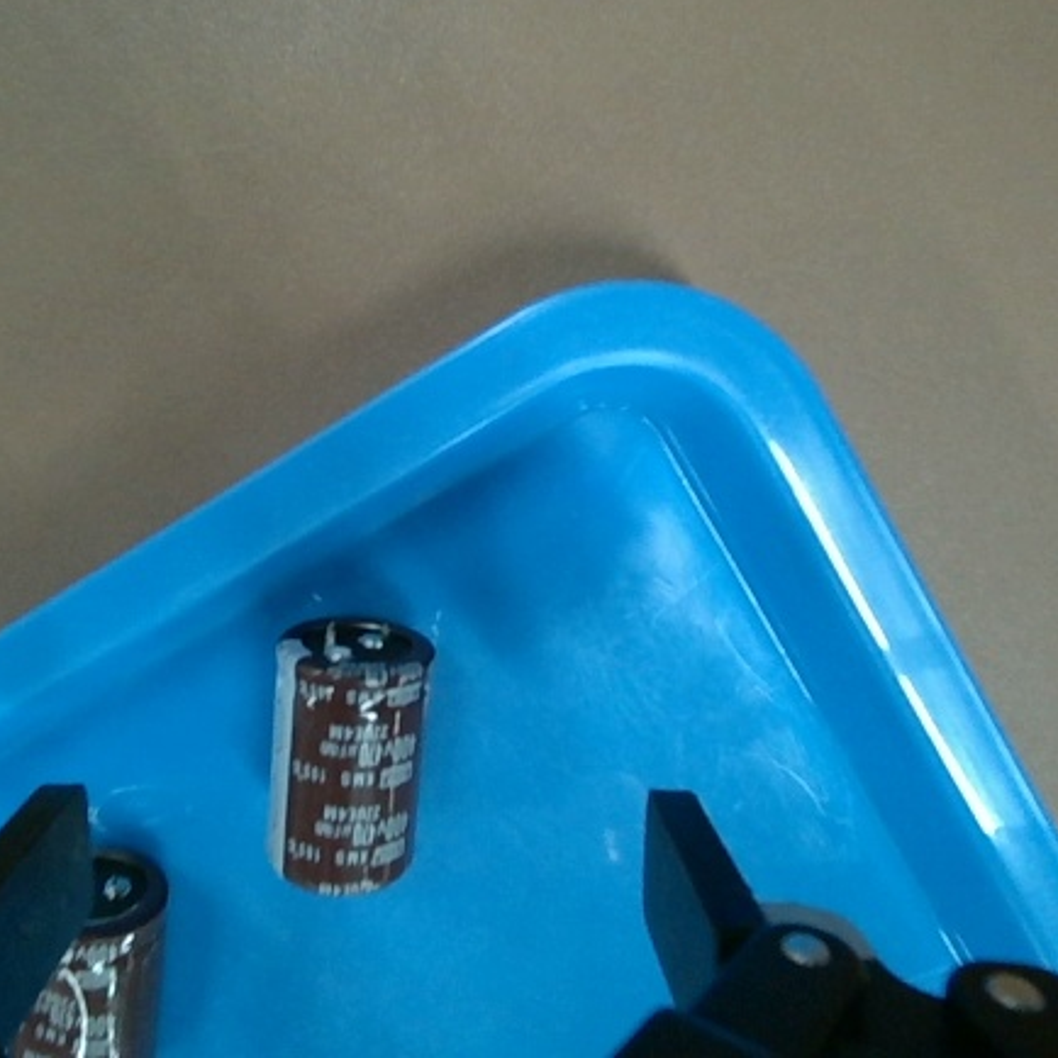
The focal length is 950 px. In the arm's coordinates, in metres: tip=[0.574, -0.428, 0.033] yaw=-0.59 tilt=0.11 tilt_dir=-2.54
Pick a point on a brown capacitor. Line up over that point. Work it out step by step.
Brown capacitor: pixel (349, 747)
Going straight down, the gripper lands at: (372, 813)
Gap right in the image ≈ -0.004 m
Gap up in the image ≈ 0.013 m
Image right, in the arm's axes = (cos(yaw), sin(yaw)) = (cos(-0.59), sin(-0.59)) = (0.831, -0.556)
Image up, in the arm's axes = (-sin(yaw), cos(yaw)) = (0.556, 0.831)
Move = gap right × image right + gap up × image up = -0.004 × (0.831, -0.556) + 0.013 × (0.556, 0.831) = (0.004, 0.013) m
Target = tip + move = (0.574, -0.428) + (0.004, 0.013) = (0.578, -0.415) m
Length of the move = √(0.004² + 0.013²) = 0.014 m
Lined up before the move (within 0.02 m)? 0.014 < 0.02, so yes
